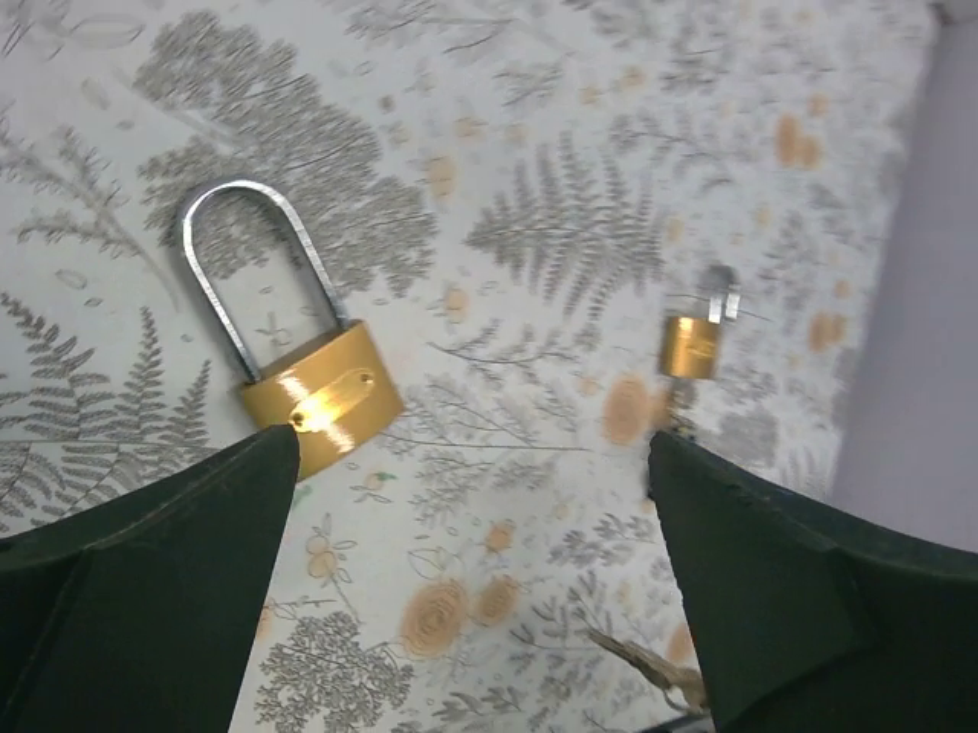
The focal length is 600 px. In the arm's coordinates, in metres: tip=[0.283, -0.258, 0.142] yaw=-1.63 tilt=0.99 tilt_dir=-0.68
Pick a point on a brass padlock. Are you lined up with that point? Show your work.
Brass padlock: pixel (330, 388)
Where the gripper would land if lowered vertically: (292, 392)
Offset right in the image: about 0.015 m
Offset up in the image: about 0.000 m
Image right, in the arm's axes = (cos(yaw), sin(yaw)) = (cos(-1.63), sin(-1.63)) = (-0.059, -0.998)
Image up, in the arm's axes = (-sin(yaw), cos(yaw)) = (0.998, -0.059)
Move = offset right * image right + offset up * image up = 0.015 * (-0.059, -0.998) + 0.000 * (0.998, -0.059) = (-0.001, -0.015) m
Goal = tip + move = (0.283, -0.258) + (-0.001, -0.015) = (0.282, -0.273) m
Length of the move = sqrt((-0.001)^2 + (-0.015)^2) = 0.015 m
Lined up (within 0.02 m)? 0.015 < 0.02, so yes
